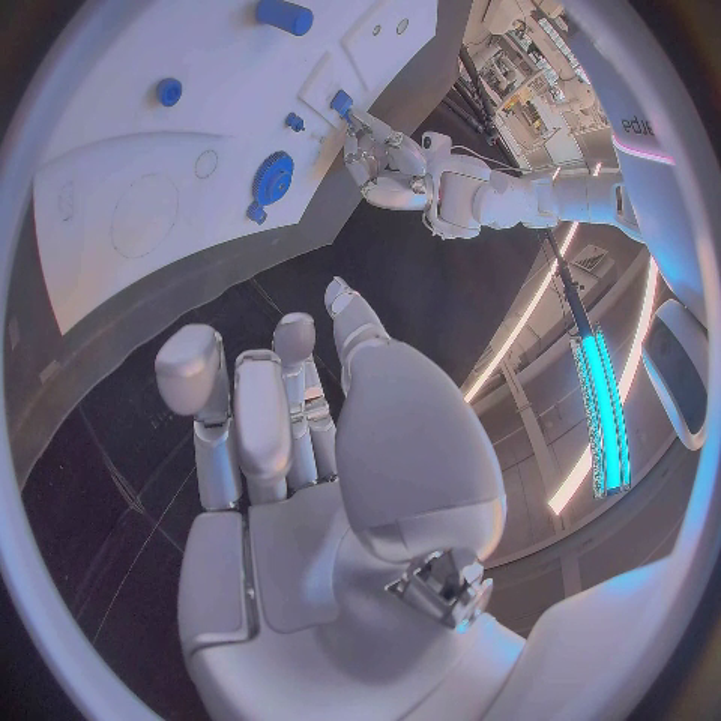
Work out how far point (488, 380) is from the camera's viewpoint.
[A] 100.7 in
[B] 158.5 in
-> [A]
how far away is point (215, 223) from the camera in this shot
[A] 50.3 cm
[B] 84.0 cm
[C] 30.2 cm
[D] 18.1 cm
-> [D]
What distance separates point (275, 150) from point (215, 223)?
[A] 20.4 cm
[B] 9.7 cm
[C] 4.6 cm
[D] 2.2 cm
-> [B]
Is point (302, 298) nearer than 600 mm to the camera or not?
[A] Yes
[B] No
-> [B]
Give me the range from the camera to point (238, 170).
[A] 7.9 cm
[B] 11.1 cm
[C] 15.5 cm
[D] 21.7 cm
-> [C]
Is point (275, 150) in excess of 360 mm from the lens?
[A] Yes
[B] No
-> [B]
